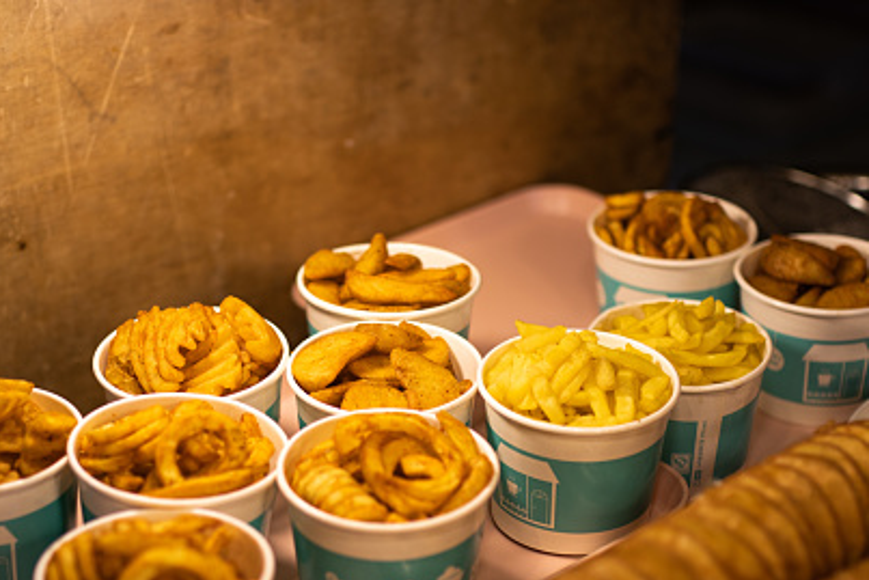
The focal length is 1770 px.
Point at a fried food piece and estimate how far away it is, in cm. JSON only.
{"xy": [328, 358], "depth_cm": 85.6}
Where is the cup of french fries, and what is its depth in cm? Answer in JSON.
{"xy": [387, 525], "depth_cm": 73.9}
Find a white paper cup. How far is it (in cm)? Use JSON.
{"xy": [382, 565], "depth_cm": 75.0}
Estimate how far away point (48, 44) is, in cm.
92.9
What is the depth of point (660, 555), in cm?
72.0
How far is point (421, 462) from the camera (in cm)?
77.3
